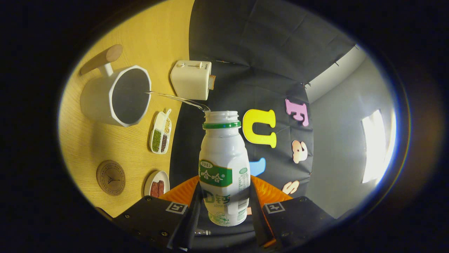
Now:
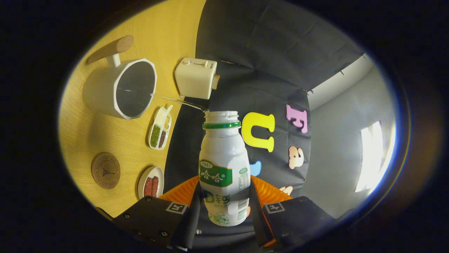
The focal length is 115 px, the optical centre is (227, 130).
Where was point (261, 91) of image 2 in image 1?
[258, 87]
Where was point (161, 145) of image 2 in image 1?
[164, 149]
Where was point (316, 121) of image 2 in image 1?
[316, 114]
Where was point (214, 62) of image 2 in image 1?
[209, 63]
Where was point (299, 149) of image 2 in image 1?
[302, 143]
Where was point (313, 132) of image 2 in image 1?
[314, 125]
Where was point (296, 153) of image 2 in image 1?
[299, 147]
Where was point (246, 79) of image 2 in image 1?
[242, 77]
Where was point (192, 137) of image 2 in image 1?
[194, 139]
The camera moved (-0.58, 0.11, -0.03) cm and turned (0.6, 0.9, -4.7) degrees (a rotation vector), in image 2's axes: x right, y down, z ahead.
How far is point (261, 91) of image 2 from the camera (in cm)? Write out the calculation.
Match in image 1: (258, 87)
Lens distortion: too large to triangulate
Estimated depth ≈ 116.7 cm
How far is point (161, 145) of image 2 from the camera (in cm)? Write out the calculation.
Match in image 1: (164, 149)
Lens distortion: too large to triangulate
Estimated depth ≈ 51.1 cm
